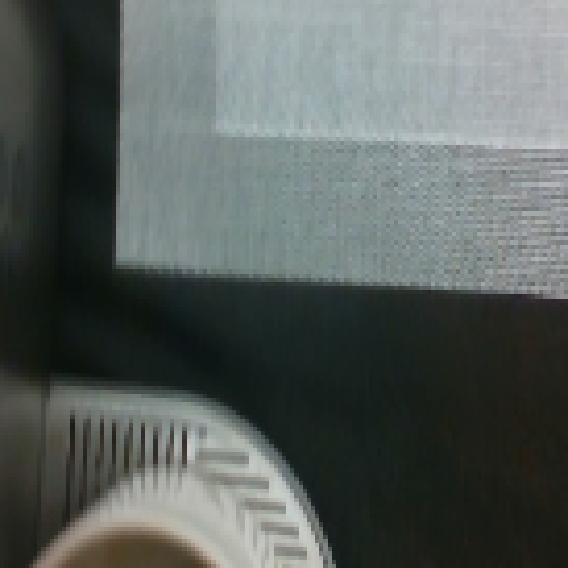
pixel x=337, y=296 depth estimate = 434 mm.
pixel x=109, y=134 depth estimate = 436 mm.
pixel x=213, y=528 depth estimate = 353 mm.
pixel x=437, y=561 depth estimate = 430 mm.
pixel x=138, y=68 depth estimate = 438 mm.
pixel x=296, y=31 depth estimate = 439 mm.
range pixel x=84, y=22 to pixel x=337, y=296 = 134 mm.
